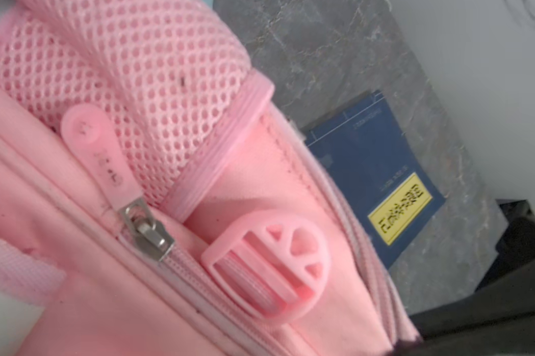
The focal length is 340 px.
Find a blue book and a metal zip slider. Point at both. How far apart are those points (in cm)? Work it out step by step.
Blue book: pixel (375, 164), depth: about 32.2 cm
Metal zip slider: pixel (146, 236), depth: about 10.0 cm
Difference in the image plane: about 17.0 cm
Depth difference = 32.2 - 10.0 = 22.2 cm
Distance = sqrt(difference in the image plane^2 + depth difference^2) = sqrt(17.0^2 + 22.2^2) = 28.0 cm
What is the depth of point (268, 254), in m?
0.101
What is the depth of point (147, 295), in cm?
10.4
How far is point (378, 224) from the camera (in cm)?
30.1
